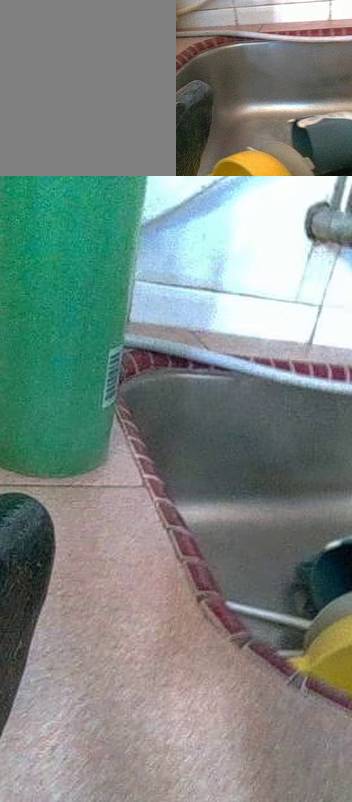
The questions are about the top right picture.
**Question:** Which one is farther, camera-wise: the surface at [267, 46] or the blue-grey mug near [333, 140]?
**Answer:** the surface at [267, 46]

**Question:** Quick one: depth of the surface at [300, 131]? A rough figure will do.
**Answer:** 13 inches

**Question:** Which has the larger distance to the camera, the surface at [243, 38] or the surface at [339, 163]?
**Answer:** the surface at [243, 38]

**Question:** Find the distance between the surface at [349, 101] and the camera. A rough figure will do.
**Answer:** 17 inches

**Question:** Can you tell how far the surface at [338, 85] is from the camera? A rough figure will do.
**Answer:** 17 inches

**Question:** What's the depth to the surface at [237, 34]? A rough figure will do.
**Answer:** 17 inches

